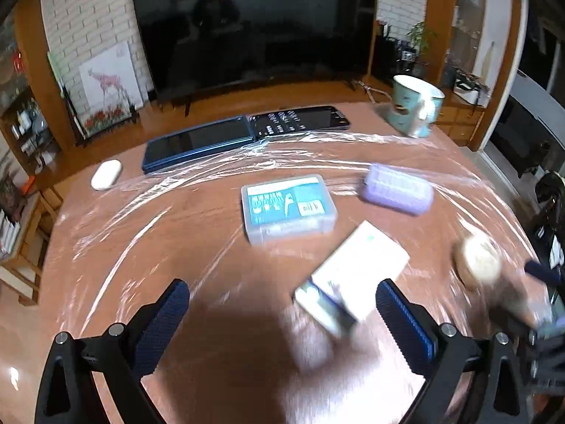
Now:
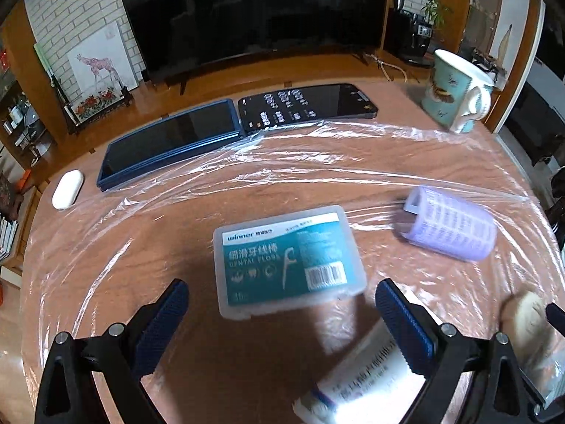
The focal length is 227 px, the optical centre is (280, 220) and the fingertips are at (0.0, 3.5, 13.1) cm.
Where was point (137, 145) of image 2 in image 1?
[175, 142]
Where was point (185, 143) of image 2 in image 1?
[212, 143]
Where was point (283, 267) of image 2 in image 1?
[285, 204]
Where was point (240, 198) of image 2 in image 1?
[255, 177]
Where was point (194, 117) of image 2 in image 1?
[219, 126]
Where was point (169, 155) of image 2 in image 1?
[201, 150]
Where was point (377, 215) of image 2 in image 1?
[348, 186]
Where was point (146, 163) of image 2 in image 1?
[184, 155]
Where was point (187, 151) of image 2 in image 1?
[215, 148]
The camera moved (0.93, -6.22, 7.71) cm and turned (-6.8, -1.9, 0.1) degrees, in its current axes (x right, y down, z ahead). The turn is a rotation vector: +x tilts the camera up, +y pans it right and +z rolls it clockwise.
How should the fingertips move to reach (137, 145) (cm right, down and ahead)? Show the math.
Same point in image 1: (175, 142)
Lens distortion: too large to triangulate
Depth by eye ~ 19.2 cm
Right of the camera ~ -14.8 cm
Down from the camera ~ -7.7 cm
From the fingertips = (right, down, depth) - fingertips = (-14.8, -7.7, 19.2) - (0.0, 3.5, 13.1) = (-14.8, -11.2, 6.1) cm
Between the fingers? no
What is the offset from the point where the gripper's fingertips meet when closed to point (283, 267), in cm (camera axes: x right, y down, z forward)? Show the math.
Same point in image 1: (285, 204)
Lens distortion: small
Without the rotation = (285, 204) rotated by (6.8, 1.9, -0.1) degrees = (293, 177)
Disparity in y = 177 - 267 = -90 px
Pixels from centre = 177 - 220 = -43 px
Depth = (focal length * move down - pixels from centre * move ahead) / disparity = (227 * (-6.22) - (-43) * 7.71) / (-90) = (-1411.94 - (-331.53)) / (-90) = -1080.41 / (-90) = 12.0 cm
Right of the camera = (x - centre x) * depth / focal length = (283 - 280) * 12.0 / 227 = 0.2 cm
Down from the camera = (y - centre y) * depth / focal length = (267 - 220) * 12.0 / 227 = 2.5 cm
From the fingertips = (right, down, depth) - fingertips = (0.2, 2.5, 12.0) - (0.0, 3.5, 13.1) = (0.2, -1.0, -1.1) cm
Between the fingers? maybe
